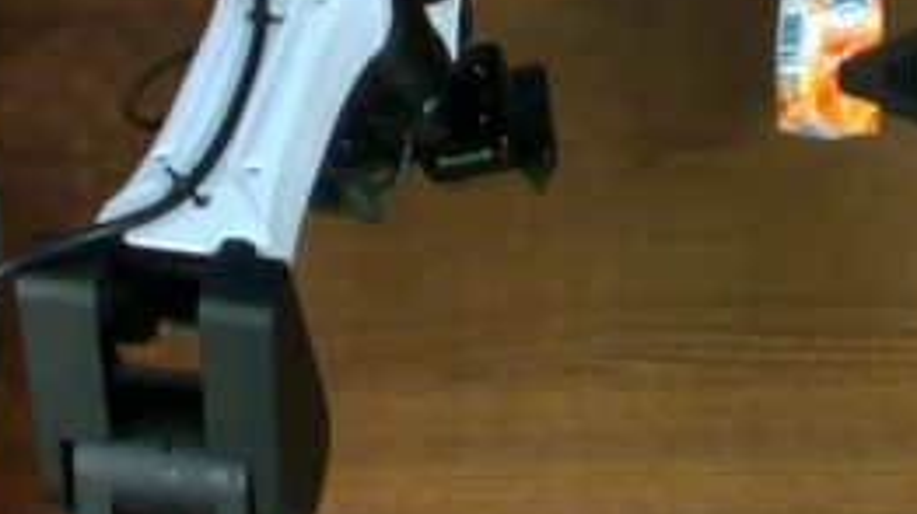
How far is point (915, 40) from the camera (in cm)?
77.6
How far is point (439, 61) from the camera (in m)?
0.806
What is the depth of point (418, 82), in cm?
79.5
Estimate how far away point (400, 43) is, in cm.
76.7
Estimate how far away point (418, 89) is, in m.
0.799
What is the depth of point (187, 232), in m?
0.569
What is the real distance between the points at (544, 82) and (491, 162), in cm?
6.3
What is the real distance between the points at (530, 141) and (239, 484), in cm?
32.5
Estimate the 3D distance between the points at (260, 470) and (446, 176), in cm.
30.7
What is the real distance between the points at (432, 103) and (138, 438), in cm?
28.3
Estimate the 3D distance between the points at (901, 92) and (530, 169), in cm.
20.7
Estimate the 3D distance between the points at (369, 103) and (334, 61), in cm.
14.7
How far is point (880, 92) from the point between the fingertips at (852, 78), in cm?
1.6
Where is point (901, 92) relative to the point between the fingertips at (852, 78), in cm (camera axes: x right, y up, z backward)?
2.3, -0.8, 0.9
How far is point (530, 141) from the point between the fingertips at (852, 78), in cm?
18.1
